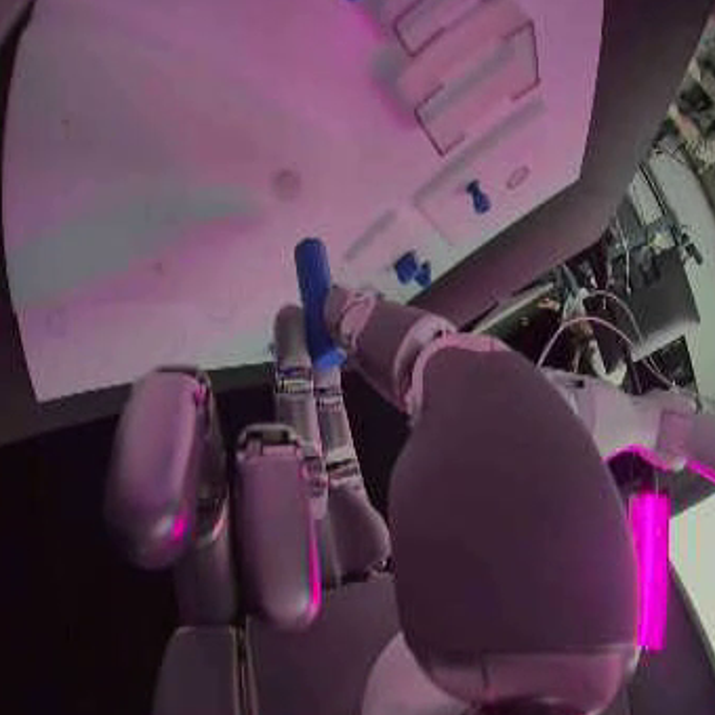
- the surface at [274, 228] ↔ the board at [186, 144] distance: 7.6 cm
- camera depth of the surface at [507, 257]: 40.1 cm
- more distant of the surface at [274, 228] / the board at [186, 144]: the surface at [274, 228]
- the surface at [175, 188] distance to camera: 11.6 cm
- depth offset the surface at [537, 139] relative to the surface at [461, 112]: 4.9 cm
